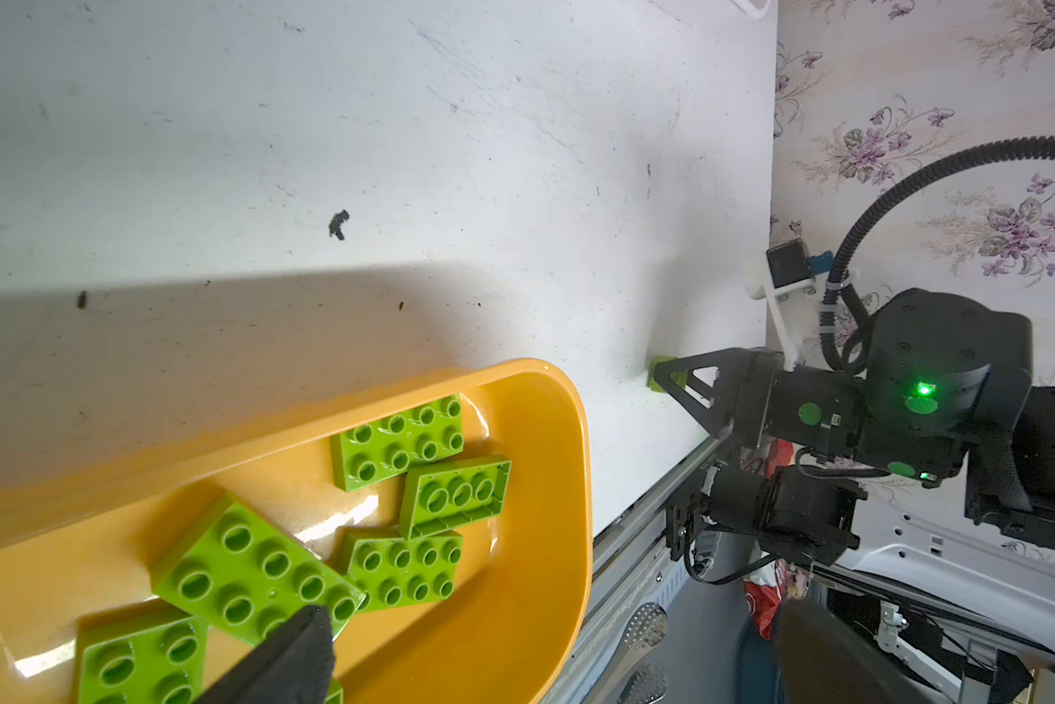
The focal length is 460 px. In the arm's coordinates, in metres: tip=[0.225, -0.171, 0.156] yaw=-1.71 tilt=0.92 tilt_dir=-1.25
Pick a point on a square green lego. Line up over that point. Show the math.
Square green lego: pixel (237, 573)
Going straight down, the gripper lands at: (290, 469)
Error right in the picture ~ -0.026 m
Error up in the picture ~ -0.025 m
Picture right, in the arm's axes = (cos(yaw), sin(yaw)) = (cos(-1.71), sin(-1.71)) = (-0.139, -0.990)
Picture up, in the arm's axes = (-sin(yaw), cos(yaw)) = (0.990, -0.139)
Move = error right * picture right + error up * picture up = -0.026 * (-0.139, -0.990) + (-0.025) * (0.990, -0.139) = (-0.021, 0.029) m
New position = tip + move = (0.225, -0.171) + (-0.021, 0.029) = (0.204, -0.142) m
Length of the move = sqrt((-0.021)**2 + 0.029**2) = 0.036 m
Lined up before the move (within 0.02 m)? 0.036 >= 0.02, so no
